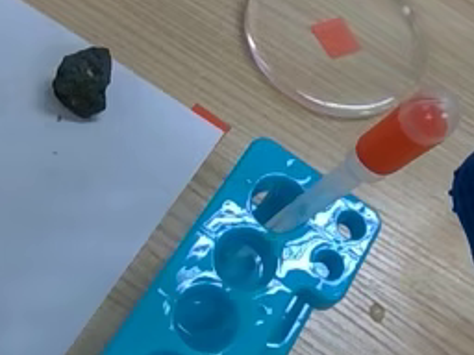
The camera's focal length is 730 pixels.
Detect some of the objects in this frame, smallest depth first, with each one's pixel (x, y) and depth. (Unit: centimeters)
1. plastic pipette: [426, 119], 15.0 cm
2. black rock: [82, 78], 29.4 cm

